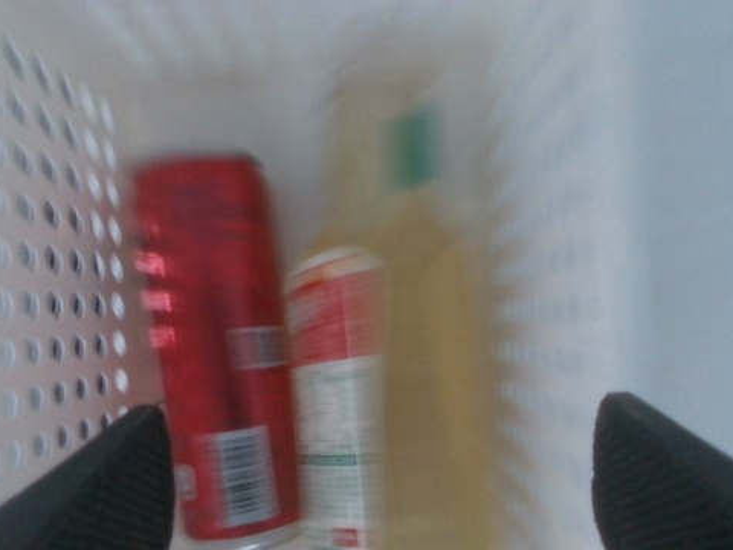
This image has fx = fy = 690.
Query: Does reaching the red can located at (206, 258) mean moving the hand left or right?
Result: left
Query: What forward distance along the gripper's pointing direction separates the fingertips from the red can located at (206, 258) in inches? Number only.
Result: 5.2
